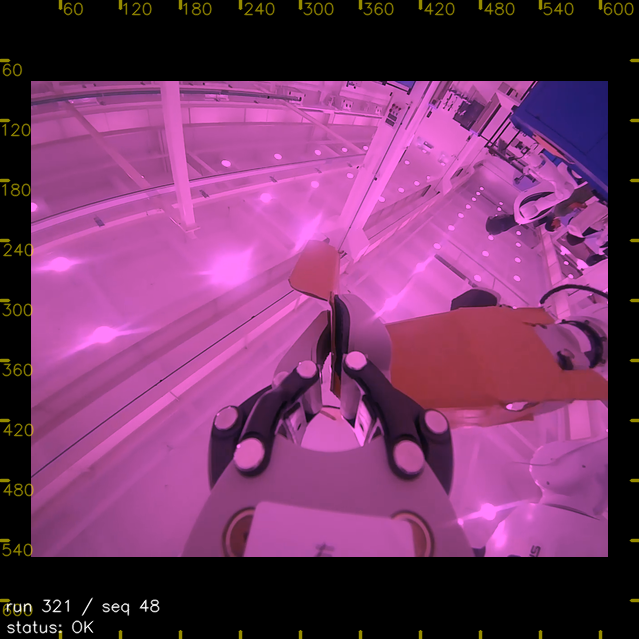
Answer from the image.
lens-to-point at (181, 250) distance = 3.76 meters
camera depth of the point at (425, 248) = 5.96 meters
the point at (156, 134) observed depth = 3.82 meters
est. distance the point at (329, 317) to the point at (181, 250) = 4.59 meters
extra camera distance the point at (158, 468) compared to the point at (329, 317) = 2.93 meters
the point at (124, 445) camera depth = 3.10 meters
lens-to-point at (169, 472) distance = 3.06 meters
